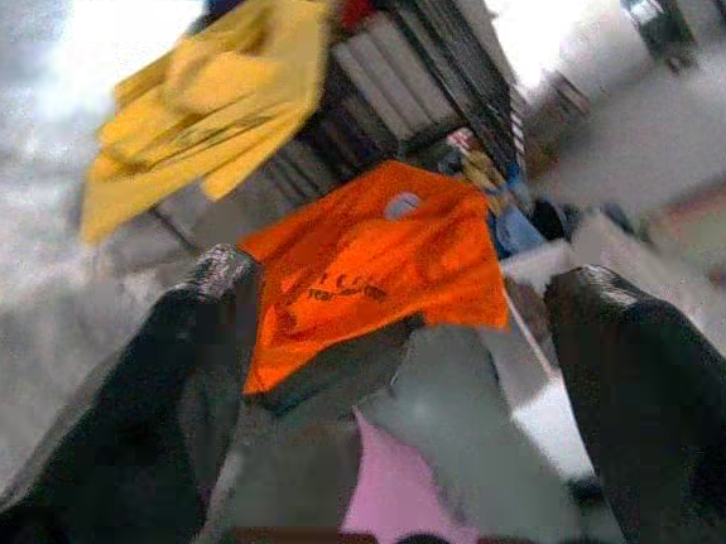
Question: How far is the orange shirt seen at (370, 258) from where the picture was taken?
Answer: 86.3 centimetres

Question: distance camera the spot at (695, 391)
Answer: 6.6 centimetres

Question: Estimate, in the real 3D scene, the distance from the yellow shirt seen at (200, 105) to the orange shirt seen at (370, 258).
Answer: 35.7 centimetres

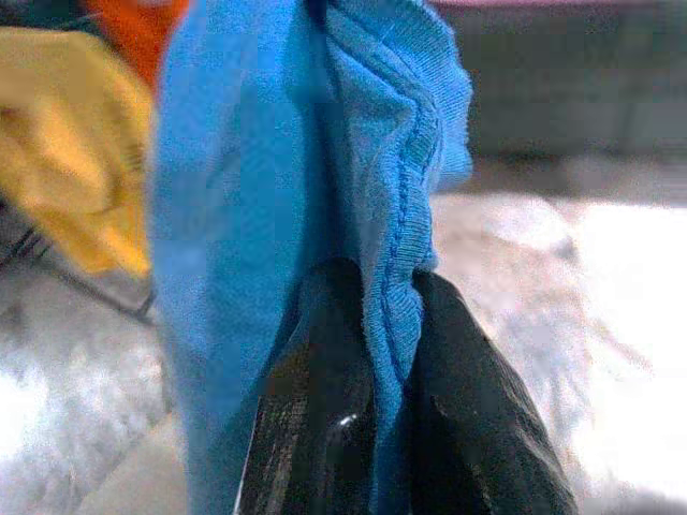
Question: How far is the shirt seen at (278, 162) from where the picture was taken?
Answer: 10.1 centimetres

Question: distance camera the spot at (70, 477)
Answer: 95.7 centimetres

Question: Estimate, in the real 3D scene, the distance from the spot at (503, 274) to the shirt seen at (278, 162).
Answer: 87.3 centimetres

